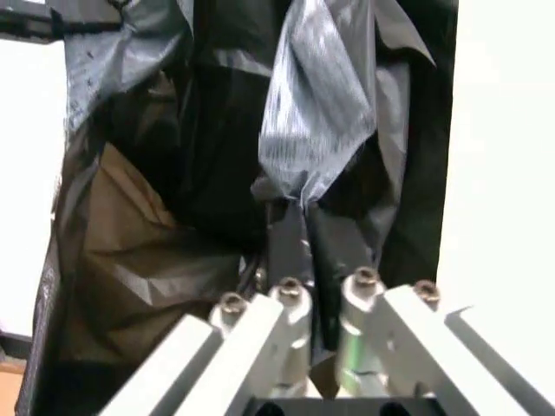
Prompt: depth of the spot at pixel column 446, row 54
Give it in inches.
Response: Depth: 8.2 in.

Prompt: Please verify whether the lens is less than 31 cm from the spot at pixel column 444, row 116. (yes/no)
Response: yes

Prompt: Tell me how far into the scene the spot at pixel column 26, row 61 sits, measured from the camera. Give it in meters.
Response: 0.365 m from the camera.

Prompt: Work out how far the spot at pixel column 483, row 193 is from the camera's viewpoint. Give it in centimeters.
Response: The spot at pixel column 483, row 193 sits about 26.0 cm away.

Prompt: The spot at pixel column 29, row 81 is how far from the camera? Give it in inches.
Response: About 14.7 in.

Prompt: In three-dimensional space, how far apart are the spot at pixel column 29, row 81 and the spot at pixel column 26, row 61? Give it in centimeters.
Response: It comes to 2.0 cm.

